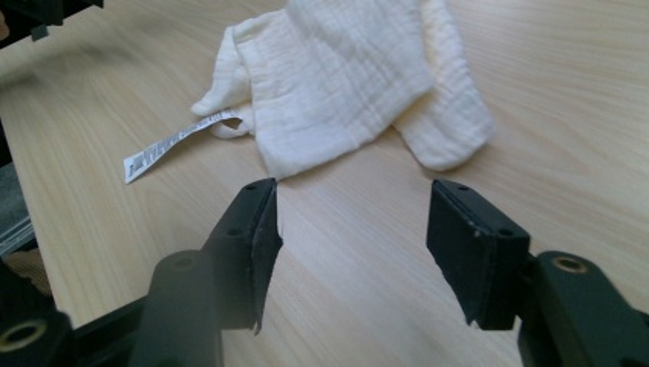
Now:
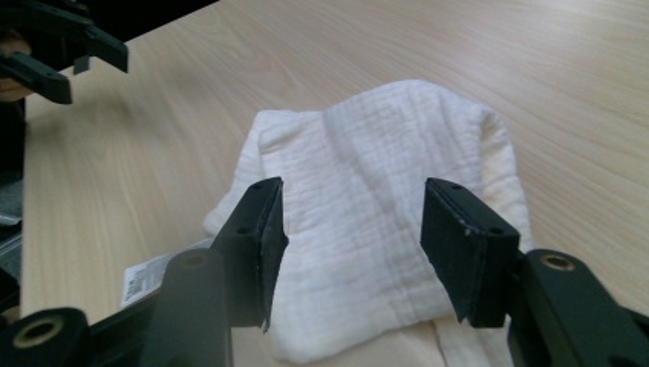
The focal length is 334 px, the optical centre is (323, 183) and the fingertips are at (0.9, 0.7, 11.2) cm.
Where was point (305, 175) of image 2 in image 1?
[277, 54]
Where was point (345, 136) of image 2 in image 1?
[307, 13]
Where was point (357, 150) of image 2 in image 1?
[319, 20]
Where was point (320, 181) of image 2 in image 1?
[291, 57]
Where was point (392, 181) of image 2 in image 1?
[351, 32]
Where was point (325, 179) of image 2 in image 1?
[295, 55]
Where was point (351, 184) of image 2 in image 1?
[317, 50]
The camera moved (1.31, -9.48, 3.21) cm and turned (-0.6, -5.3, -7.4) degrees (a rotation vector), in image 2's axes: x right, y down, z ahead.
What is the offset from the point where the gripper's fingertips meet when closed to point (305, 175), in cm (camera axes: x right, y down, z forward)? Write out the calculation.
Same point in image 1: (277, 54)
Lens distortion: small
Corrected for the turn = (277, 54) rotated by (0.6, 5.3, 7.4) degrees = (325, 48)
Shift in y = 48 - 175 = -127 px
Pixels from centre = 48 - 183 = -135 px
Depth = (focal length × move down - pixels from centre × move ahead) / shift = (334 × (-9.48) - (-135) × 3.21) / (-127) = (-3166.32 - (-433.35)) / (-127) = -2732.97 / (-127) = 21.5 cm
Right of the camera = (x - centre x) × depth / focal length = (305 - 323) × 21.5 / 334 = -1.2 cm
Down from the camera = (y - centre y) × depth / focal length = (175 - 183) × 21.5 / 334 = -0.5 cm
Offset = (right, down, depth) - fingertips = (-1.2, -0.5, 21.5) - (0.9, 0.7, 11.2) = (-2.1, -1.2, 10.3) cm
Between the fingers? no
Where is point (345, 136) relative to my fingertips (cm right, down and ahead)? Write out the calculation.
Same point in image 1: (307, 13)
Lens distortion: small
Corrected for the turn = (307, 13) rotated by (0.6, 5.3, 7.4) degrees = (360, 9)
Shift in y = 9 - 136 = -127 px
Pixels from centre = 9 - 183 = -174 px
Depth = (focal length × move down - pixels from centre × move ahead) / shift = (334 × (-9.48) - (-174) × 3.21) / (-127) = (-3166.32 - (-558.54)) / (-127) = -2607.78 / (-127) = 20.5 cm
Right of the camera = (x - centre x) × depth / focal length = (345 - 323) × 20.5 / 334 = 1.4 cm
Down from the camera = (y - centre y) × depth / focal length = (136 - 183) × 20.5 / 334 = -2.9 cm
Offset = (right, down, depth) - fingertips = (1.4, -2.9, 20.5) - (0.9, 0.7, 11.2) = (0.5, -3.6, 9.3) cm
Between the fingers? no
